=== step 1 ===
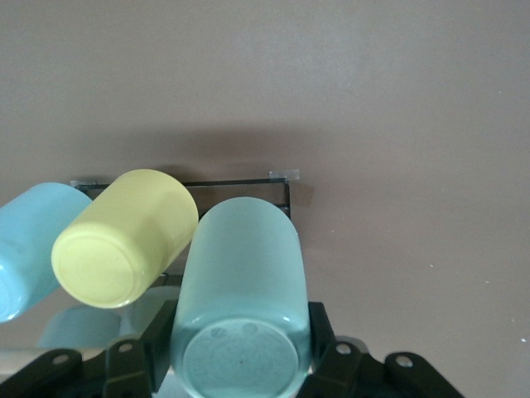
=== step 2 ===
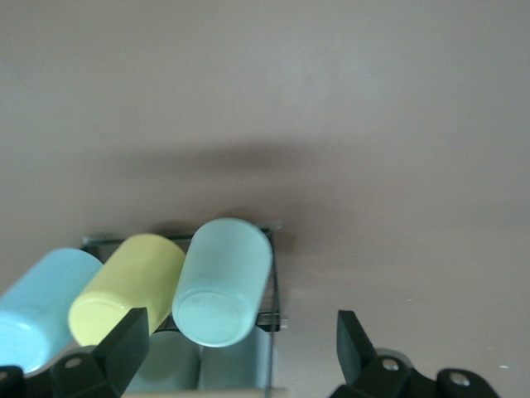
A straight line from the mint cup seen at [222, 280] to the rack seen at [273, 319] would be 0.198 meters long.
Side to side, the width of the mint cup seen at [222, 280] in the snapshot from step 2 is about 0.062 meters.
